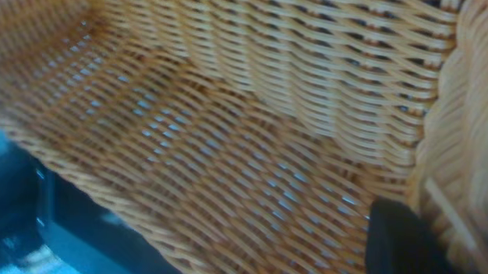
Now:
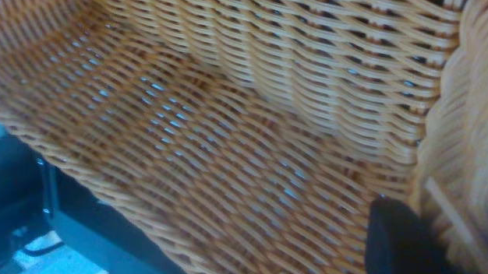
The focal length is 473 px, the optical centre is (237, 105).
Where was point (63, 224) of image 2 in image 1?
[55, 235]
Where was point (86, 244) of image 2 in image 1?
[77, 255]
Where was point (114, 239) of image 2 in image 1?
[105, 250]
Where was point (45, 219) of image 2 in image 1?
[37, 229]
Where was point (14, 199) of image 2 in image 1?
[10, 209]
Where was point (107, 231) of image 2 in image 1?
[98, 242]
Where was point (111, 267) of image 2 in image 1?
out of view
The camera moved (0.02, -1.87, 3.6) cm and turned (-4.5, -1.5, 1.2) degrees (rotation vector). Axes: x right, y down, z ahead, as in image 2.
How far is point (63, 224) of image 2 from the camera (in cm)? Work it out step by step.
Match in image 1: (55, 235)
Lens distortion: small
Corrected for the turn = (55, 235) rotated by (4.5, 1.5, -1.2) degrees = (75, 198)
Shift in y = 198 − 224 = -26 px
Pixels from centre = 198 − 105 = 93 px
Depth = (focal length × move down − pixels from centre × move ahead) ÷ shift = (473 × (-1.87) − 93 × 3.6) ÷ (-26) = (-884.51 − 334.8) ÷ (-26) = -1219.31 ÷ (-26) = 46.9 cm
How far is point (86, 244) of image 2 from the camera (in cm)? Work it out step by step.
Match in image 1: (77, 255)
Lens distortion: small
Corrected for the turn = (77, 255) rotated by (4.5, 1.5, -1.2) degrees = (97, 217)
Shift in y = 217 − 244 = -27 px
Pixels from centre = 217 − 105 = 112 px
Depth = (focal length × move down − pixels from centre × move ahead) ÷ shift = (473 × (-1.87) − 112 × 3.6) ÷ (-27) = (-884.51 − 403.2) ÷ (-27) = -1287.71 ÷ (-27) = 47.7 cm
